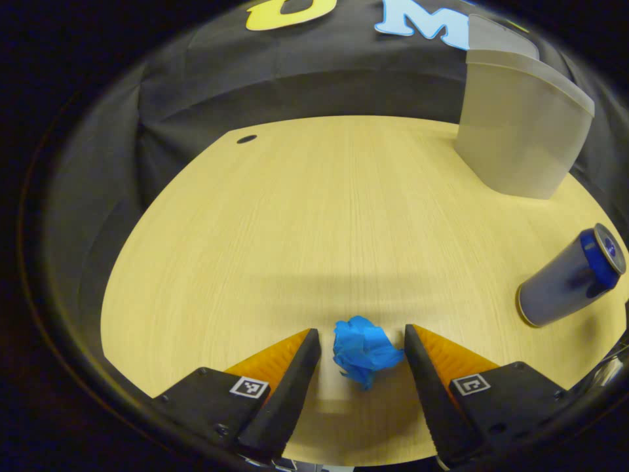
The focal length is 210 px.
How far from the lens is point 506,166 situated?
190mm

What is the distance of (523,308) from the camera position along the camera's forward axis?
0.355 ft

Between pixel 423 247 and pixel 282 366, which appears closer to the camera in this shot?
pixel 282 366

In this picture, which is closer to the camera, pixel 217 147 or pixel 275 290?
pixel 275 290

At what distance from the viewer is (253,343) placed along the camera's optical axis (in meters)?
0.14

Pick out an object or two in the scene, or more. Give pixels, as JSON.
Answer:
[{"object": "paper", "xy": [364, 351]}, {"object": "can", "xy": [570, 275]}]

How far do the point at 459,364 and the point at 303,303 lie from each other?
0.412 ft

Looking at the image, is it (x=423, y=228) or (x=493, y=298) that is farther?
(x=423, y=228)

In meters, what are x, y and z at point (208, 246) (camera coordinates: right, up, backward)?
(-0.125, -0.013, -0.223)

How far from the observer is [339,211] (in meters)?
0.23

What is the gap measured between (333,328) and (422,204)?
18.6 cm

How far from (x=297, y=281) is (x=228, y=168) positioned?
300mm

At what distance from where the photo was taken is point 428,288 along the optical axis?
15.3cm

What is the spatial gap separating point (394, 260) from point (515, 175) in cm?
24.9

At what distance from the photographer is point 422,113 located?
1.612 feet

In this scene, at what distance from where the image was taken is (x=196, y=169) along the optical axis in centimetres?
39.1

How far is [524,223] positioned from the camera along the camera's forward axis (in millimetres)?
177

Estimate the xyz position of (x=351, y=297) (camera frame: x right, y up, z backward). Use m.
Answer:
(0.029, -0.056, -0.161)
